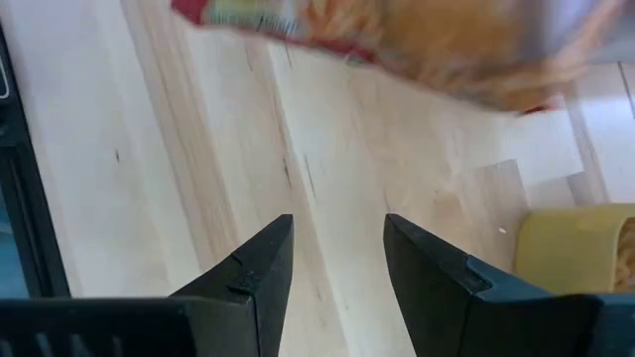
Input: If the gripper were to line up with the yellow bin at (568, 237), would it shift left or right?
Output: right
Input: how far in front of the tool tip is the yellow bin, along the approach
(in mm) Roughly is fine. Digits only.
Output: 38
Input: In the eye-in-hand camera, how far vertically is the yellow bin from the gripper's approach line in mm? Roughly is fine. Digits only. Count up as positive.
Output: -25
